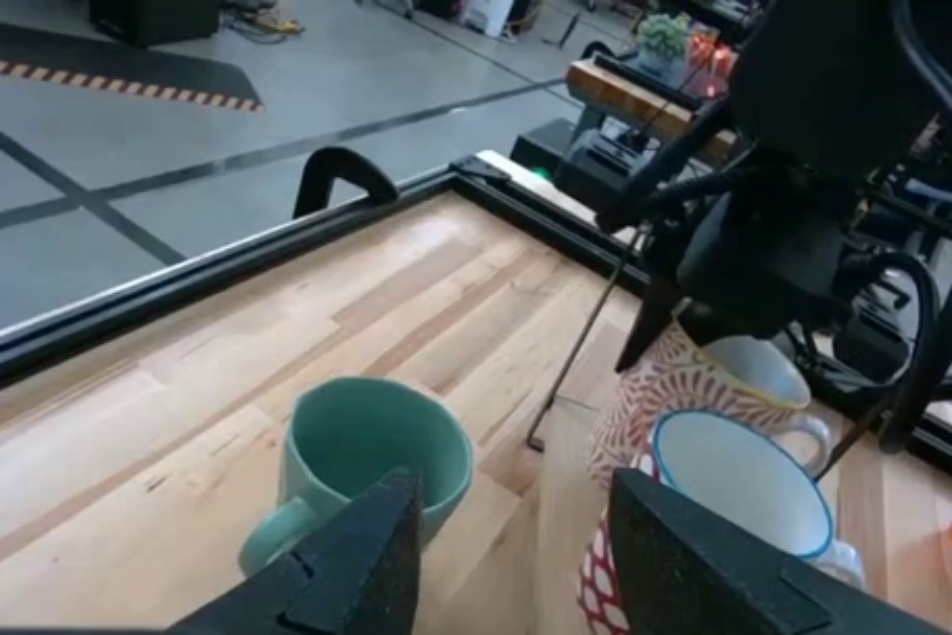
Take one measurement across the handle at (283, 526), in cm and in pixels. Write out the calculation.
Real size ≈ 3.5 cm
Endpoints: (241, 562), (308, 506)
Apparent size = √((308 - 241)² + (562 - 506)²) = 87 px
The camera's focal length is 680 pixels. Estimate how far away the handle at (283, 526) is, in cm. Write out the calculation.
Distance = focal length × real size / apparent size = 680 × 3.5 / 87 = 27.4 cm
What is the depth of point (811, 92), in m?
0.22
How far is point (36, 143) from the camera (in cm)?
224.3
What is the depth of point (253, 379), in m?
0.46
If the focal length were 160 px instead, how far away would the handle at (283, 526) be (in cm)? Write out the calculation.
Distance = focal length × real size / apparent size = 160 × 3.5 / 87 = 6.4 cm
